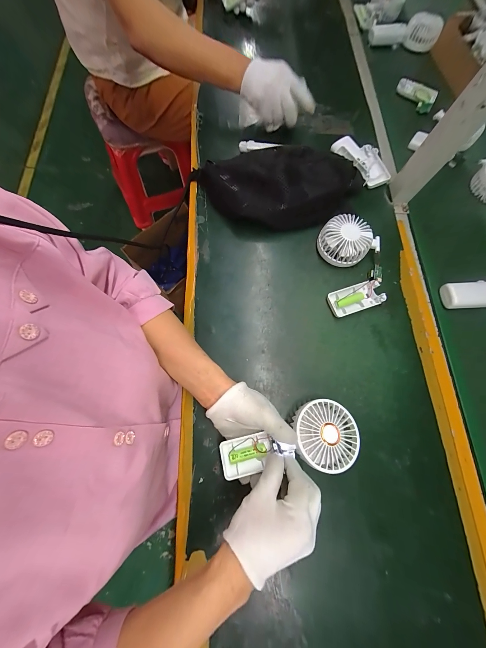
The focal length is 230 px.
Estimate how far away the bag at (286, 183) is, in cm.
42.7
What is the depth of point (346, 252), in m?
0.38
